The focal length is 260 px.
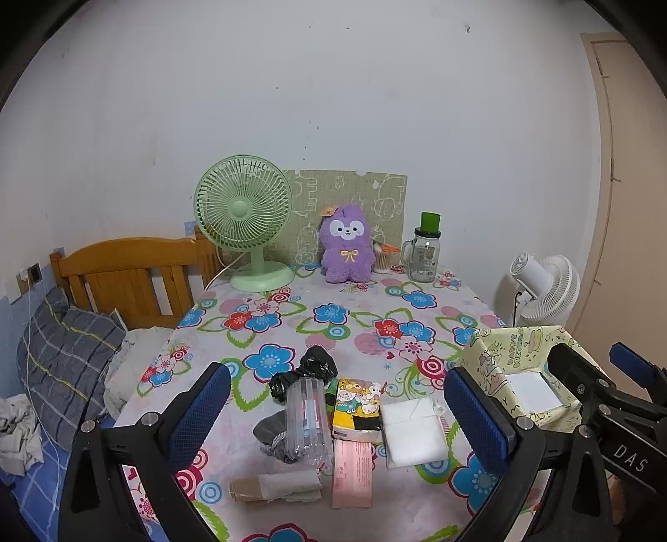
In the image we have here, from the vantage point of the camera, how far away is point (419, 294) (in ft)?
2.045

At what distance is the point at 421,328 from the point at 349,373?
0.634ft

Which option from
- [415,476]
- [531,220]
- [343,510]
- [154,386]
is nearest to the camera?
[343,510]

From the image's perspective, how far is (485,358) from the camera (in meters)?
0.263

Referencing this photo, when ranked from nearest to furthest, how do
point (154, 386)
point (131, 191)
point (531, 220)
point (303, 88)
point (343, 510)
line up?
point (343, 510)
point (154, 386)
point (303, 88)
point (131, 191)
point (531, 220)

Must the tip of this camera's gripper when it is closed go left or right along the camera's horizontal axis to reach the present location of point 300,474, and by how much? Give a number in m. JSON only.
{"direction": "left", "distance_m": 0.036}

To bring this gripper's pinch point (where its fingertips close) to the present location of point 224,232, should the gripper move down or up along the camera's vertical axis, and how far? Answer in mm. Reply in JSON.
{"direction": "up", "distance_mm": 164}

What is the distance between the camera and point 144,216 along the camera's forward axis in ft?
2.188

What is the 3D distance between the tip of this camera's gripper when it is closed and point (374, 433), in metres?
0.165

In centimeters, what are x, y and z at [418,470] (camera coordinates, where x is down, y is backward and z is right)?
(20.2, -22.8, 9.3)

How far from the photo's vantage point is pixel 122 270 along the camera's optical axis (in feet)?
2.305

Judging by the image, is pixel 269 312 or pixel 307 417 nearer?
pixel 307 417

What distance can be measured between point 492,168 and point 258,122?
2.524ft

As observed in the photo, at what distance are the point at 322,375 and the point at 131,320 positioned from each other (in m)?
0.924

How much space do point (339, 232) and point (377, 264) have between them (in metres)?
0.154

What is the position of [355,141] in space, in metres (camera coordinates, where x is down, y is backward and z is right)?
(-0.432, -0.651, 0.056)

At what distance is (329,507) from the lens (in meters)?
0.192

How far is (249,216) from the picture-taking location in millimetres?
501

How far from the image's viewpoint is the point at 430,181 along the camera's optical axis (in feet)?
2.335

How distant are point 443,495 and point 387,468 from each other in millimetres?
74

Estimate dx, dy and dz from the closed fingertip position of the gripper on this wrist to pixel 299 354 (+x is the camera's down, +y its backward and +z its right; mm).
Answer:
(70, -286, -60)

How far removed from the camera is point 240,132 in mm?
605

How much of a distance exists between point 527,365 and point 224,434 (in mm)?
467

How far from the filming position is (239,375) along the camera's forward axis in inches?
14.26

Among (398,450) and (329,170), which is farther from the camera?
(329,170)

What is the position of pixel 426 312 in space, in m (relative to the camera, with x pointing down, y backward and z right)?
(0.048, -0.545, 0.201)
